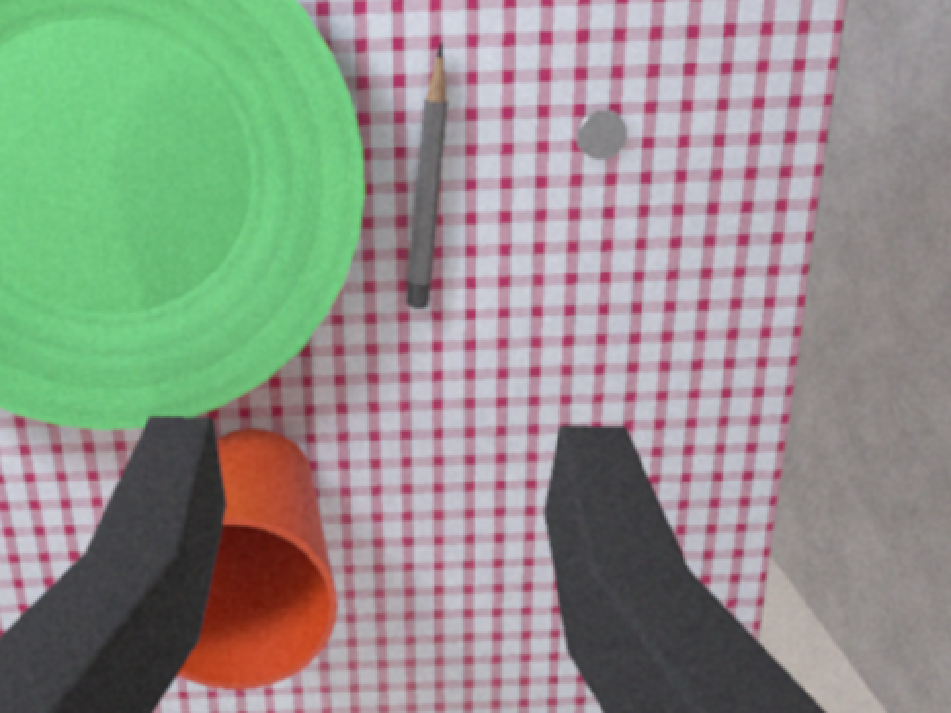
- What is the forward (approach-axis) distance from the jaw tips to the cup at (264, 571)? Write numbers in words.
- One hundred eighty millimetres.
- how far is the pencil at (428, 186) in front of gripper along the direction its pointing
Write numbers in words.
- Two hundred fifty-nine millimetres.
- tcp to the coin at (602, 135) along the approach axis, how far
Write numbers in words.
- Two hundred seventy-six millimetres.
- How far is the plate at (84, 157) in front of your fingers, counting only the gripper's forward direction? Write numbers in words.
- Two hundred fifty-nine millimetres.
